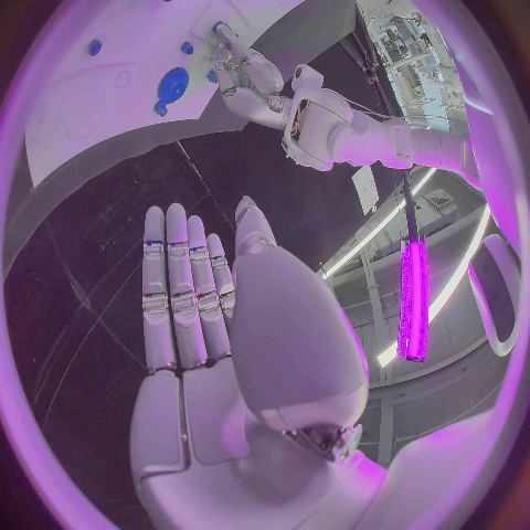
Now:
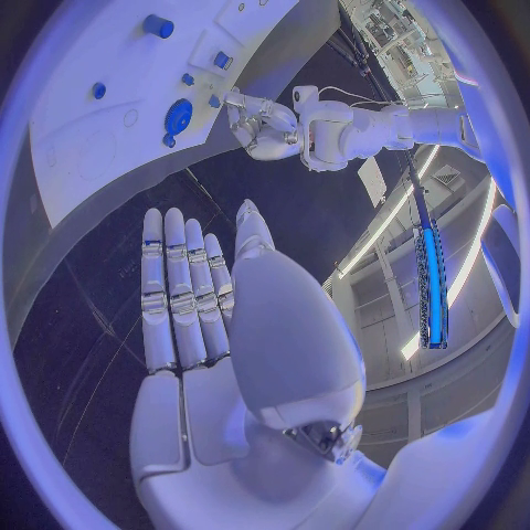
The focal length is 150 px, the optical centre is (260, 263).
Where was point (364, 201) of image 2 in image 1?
[355, 207]
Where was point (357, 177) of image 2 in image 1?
[350, 182]
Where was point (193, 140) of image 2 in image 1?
[187, 113]
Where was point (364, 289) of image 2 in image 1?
[346, 293]
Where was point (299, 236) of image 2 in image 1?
[286, 231]
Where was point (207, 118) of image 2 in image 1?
[203, 92]
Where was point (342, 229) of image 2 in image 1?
[330, 230]
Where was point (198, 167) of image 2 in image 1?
[189, 143]
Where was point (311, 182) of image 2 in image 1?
[304, 180]
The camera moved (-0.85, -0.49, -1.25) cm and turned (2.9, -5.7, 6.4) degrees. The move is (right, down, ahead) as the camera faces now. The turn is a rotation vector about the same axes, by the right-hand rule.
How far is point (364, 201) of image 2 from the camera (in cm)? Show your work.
Match in image 1: (355, 207)
Lens distortion: too large to triangulate
Depth ≈ 100.4 cm
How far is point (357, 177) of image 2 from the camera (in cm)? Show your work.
Match in image 1: (350, 182)
Lens distortion: too large to triangulate
Depth ≈ 95.1 cm
